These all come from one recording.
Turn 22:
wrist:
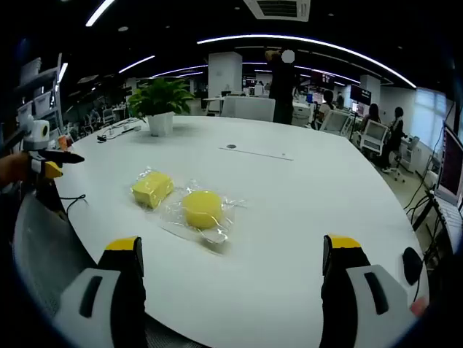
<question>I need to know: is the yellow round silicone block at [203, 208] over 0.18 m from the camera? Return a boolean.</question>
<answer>true</answer>
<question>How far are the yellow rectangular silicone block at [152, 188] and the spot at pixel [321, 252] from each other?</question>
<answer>That's roughly 0.365 m.</answer>
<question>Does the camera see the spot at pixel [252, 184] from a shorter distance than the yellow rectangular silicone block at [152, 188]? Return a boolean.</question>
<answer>false</answer>
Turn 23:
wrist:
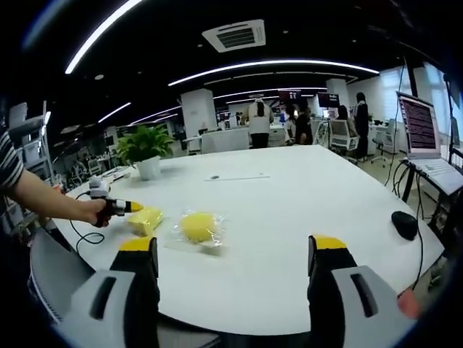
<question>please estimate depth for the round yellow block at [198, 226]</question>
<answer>0.317 m, roughly.</answer>
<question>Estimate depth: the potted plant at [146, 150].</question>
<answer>The camera is 0.776 m from the potted plant at [146, 150].</answer>
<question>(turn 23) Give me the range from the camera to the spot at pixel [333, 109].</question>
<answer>Somewhere near 2.752 m.</answer>
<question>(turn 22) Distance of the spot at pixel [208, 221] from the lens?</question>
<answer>0.265 m or so.</answer>
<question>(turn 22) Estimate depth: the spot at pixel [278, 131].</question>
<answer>I'd estimate 0.821 m.</answer>
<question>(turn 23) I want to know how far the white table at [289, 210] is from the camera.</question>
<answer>0.376 m.</answer>
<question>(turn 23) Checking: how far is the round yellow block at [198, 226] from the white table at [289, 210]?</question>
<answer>Best guess: 0.233 m.</answer>
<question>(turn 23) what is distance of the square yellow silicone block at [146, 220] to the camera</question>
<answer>The square yellow silicone block at [146, 220] sits about 0.351 m away.</answer>
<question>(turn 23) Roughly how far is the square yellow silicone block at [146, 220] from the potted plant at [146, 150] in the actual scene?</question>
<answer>About 0.557 m, straight-line.</answer>
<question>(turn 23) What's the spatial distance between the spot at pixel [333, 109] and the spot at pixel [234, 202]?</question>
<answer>My estimate is 3.633 m.</answer>
